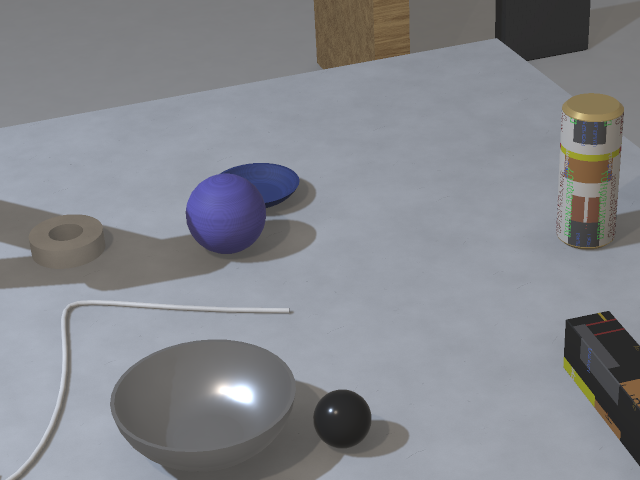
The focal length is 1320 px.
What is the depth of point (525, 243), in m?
1.209
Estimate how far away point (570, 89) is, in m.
3.138
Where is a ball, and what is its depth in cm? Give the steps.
Pixel: (225, 213)
Edges: (186, 214), (265, 214)
Size in the image = 265 - 186 = 79 px
Physical size ≈ 7.1 cm
Depth = focal length × physical size / size in the image = 1320 × 7.1 / 79 = 118.6 cm
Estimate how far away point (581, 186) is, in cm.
115.9
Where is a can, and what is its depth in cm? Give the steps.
Pixel: (589, 170)
Edges: (586, 249), (593, 93)
Size in the image = √((593 - 586)² + (249 - 93)²) = 156 px
Physical size ≈ 14.0 cm
Depth = focal length × physical size / size in the image = 1320 × 14.0 / 156 = 118.5 cm
